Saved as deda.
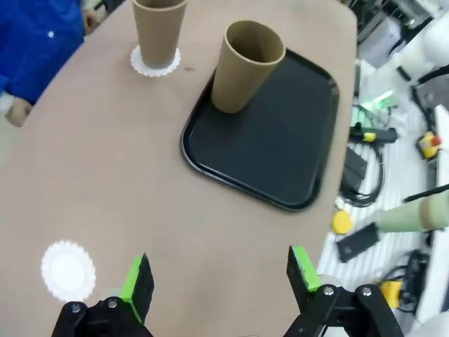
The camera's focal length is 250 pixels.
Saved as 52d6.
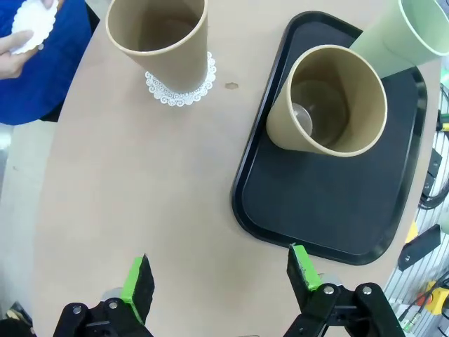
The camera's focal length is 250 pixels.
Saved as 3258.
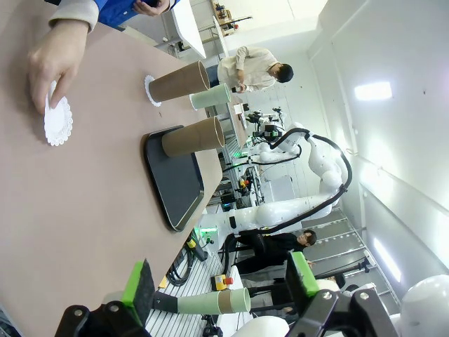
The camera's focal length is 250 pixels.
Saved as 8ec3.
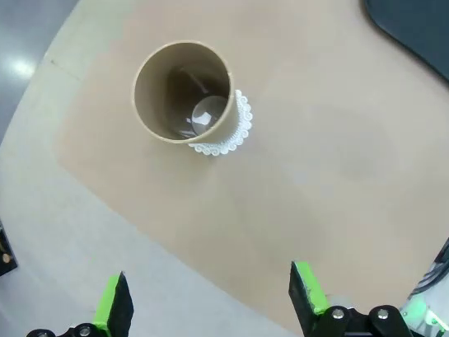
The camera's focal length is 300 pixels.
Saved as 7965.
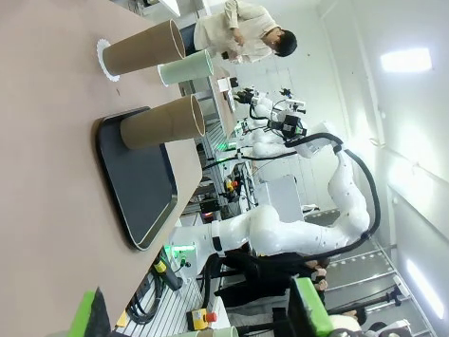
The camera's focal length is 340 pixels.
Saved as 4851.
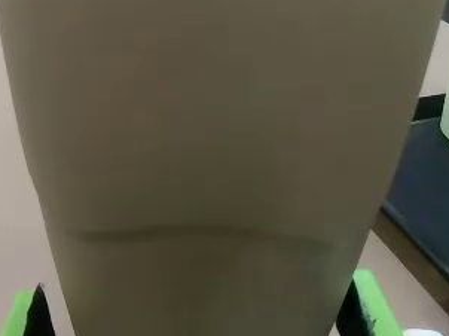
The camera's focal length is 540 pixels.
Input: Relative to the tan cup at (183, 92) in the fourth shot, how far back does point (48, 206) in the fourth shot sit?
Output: Roughly 993 mm.
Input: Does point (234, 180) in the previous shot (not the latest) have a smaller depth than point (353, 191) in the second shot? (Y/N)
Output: N.
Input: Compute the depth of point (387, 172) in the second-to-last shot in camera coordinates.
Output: Roughly 4260 mm.
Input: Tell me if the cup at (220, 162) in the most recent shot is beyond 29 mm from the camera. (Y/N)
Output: Y.
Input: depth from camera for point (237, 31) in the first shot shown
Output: Roughly 332 mm.
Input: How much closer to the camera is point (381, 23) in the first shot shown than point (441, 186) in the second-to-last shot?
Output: 1422 mm.
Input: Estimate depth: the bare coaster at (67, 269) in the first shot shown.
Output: Roughly 320 mm.
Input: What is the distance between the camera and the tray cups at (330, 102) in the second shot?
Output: Roughly 257 mm.
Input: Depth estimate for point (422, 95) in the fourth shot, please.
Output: Roughly 348 mm.
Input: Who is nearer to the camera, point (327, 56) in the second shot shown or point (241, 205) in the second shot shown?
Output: Point (327, 56) in the second shot shown.
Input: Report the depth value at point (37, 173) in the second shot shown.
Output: Roughly 1188 mm.
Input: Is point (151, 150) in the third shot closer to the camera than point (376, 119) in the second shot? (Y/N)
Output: N.
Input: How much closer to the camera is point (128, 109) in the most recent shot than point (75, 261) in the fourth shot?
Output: 1243 mm.
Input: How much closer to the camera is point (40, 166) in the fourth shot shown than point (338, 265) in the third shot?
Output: 2450 mm.
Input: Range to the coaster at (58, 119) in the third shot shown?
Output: Roughly 327 mm.
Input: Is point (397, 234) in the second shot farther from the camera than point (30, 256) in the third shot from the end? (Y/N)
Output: N.
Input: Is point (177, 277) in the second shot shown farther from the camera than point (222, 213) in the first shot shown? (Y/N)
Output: N.
